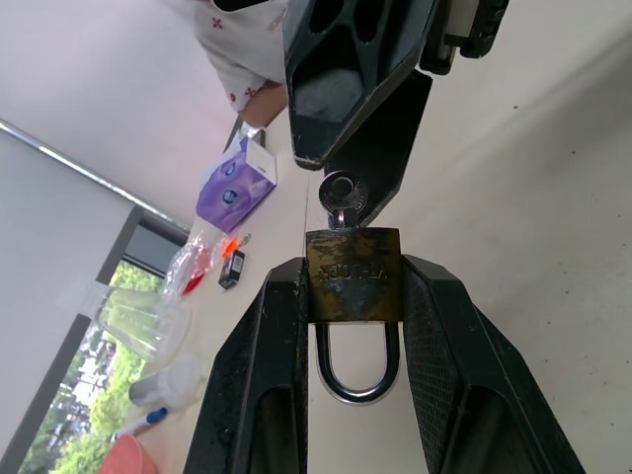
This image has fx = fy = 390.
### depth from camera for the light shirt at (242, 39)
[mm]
It's roughly 828 mm from the lens.

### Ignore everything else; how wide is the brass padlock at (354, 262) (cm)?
Approximately 2.2 cm.

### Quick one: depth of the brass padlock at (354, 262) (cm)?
9.5 cm or so.

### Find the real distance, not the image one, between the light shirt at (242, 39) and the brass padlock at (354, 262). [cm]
That's roughly 86.8 cm.

